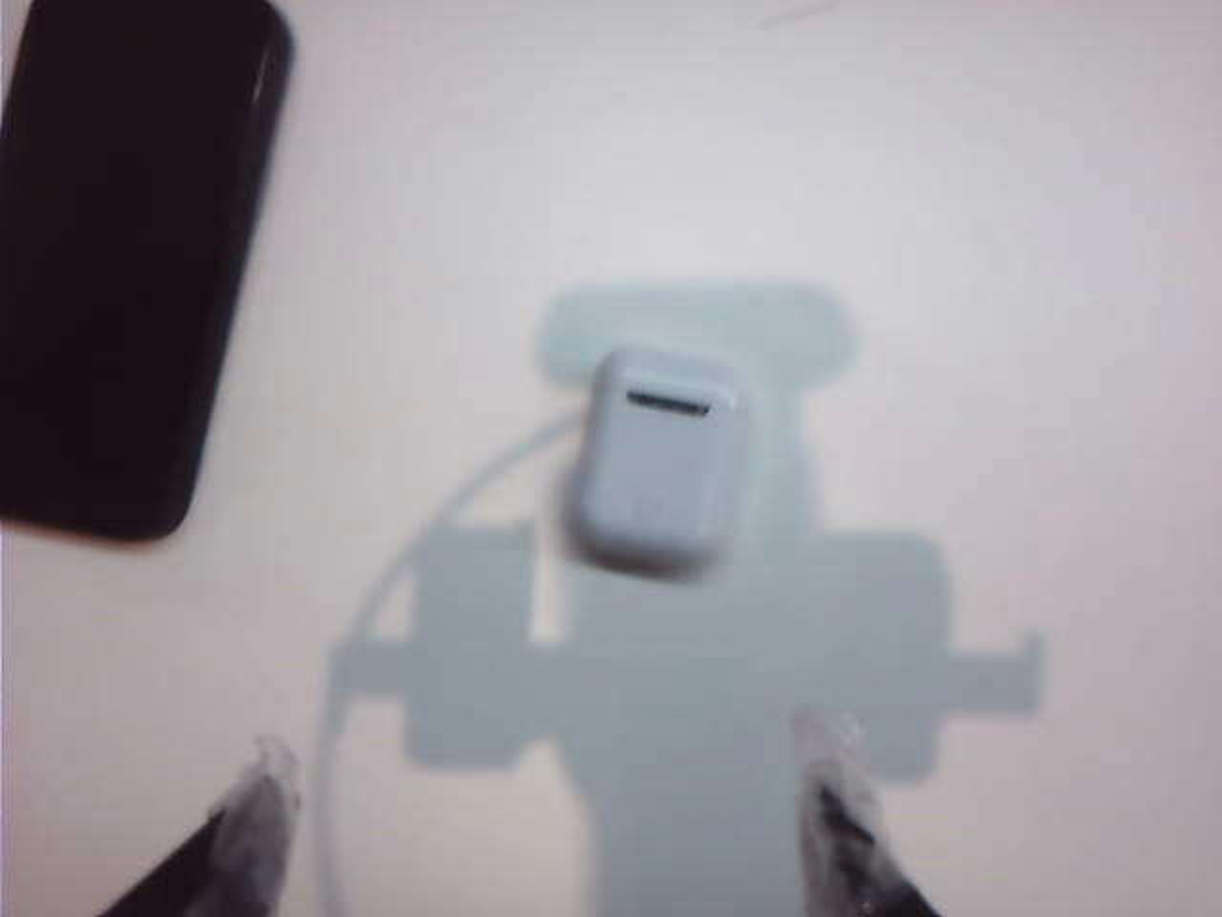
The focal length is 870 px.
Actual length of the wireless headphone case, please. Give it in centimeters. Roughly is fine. 6cm
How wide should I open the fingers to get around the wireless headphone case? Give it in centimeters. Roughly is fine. 4cm
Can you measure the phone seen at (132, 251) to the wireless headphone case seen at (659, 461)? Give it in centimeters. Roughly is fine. 17cm
